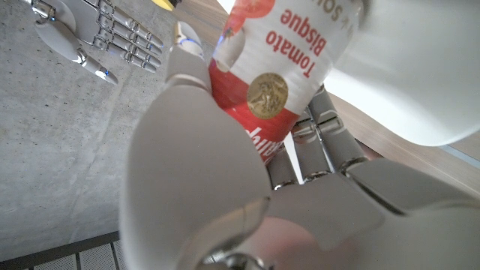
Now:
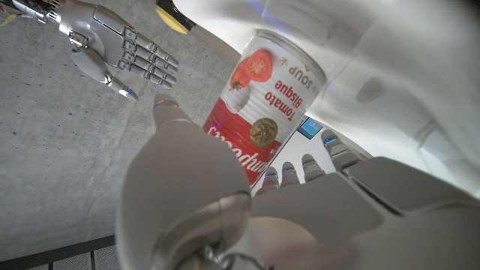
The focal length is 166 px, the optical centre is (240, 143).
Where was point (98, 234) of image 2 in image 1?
[84, 235]
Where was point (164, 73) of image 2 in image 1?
[147, 55]
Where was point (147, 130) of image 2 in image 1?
[133, 124]
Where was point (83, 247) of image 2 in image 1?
[67, 249]
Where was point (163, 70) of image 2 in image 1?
[146, 51]
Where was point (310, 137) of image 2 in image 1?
hidden
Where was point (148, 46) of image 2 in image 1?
[127, 23]
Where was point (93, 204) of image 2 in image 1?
[77, 203]
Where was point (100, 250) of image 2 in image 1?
[86, 252]
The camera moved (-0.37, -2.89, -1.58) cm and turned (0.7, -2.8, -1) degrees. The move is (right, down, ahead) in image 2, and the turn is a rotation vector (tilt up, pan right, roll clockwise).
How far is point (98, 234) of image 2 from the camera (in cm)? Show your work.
In image 1: (84, 235)
Lens distortion: small, but non-square pixels can throw off triangulation
Depth by eye ~ 130.5 cm
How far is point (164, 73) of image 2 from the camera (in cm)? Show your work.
In image 1: (147, 55)
Lens distortion: small, but non-square pixels can throw off triangulation
Depth by eye ~ 40.9 cm
